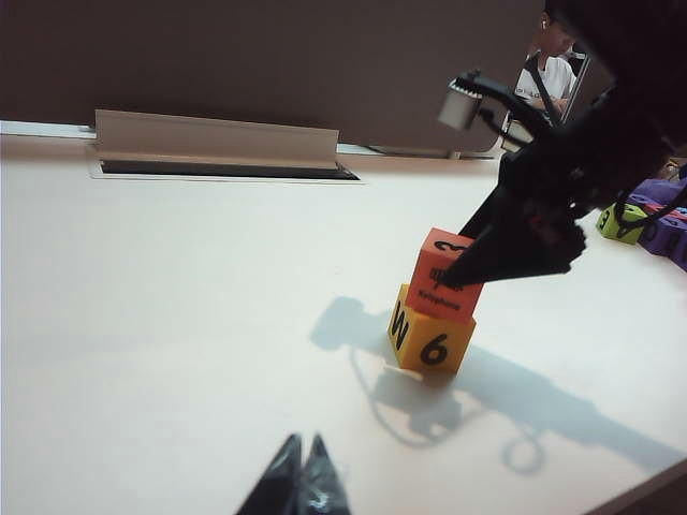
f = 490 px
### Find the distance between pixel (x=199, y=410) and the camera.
31.2 centimetres

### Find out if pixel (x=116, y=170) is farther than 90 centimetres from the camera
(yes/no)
No

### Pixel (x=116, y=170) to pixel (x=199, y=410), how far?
43.0 centimetres

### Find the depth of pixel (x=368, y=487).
28.7 centimetres

